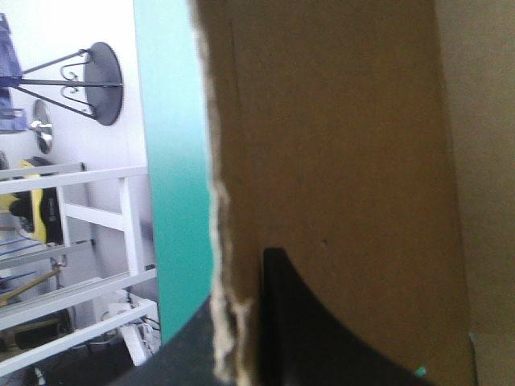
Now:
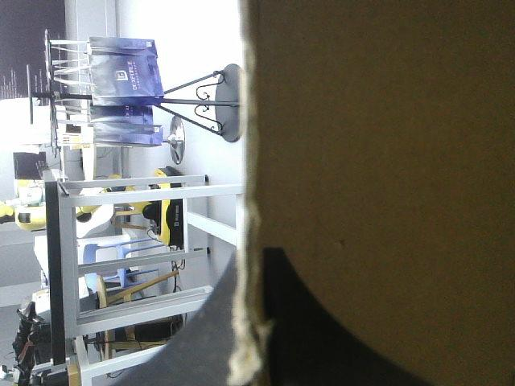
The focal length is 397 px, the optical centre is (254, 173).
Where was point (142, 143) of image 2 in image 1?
[1, 129]
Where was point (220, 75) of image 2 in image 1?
[86, 54]
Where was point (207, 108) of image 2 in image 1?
[75, 89]
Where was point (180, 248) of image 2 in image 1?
[60, 243]
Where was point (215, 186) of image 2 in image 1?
[94, 172]
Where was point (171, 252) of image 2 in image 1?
[49, 249]
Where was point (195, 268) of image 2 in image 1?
[79, 263]
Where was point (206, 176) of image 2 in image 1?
[82, 164]
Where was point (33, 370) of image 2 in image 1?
out of view
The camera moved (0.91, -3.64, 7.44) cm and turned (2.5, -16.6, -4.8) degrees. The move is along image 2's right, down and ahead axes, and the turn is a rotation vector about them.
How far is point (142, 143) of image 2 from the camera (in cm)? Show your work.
In image 1: (1, 129)
Lens distortion: small
Without the rotation = (1, 129) rotated by (-2.5, 16.6, 4.8) degrees = (145, 137)
Shift in y = 137 − 143 = -6 px, too small to triangulate
Depth by eye ≈ 257.0 cm
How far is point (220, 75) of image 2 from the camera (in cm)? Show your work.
In image 1: (86, 54)
Lens distortion: small
Without the rotation = (86, 54) rotated by (-2.5, 16.6, 4.8) degrees = (220, 72)
Shift in y = 72 − 75 = -3 px, too small to triangulate
Depth by eye ≈ 304.9 cm
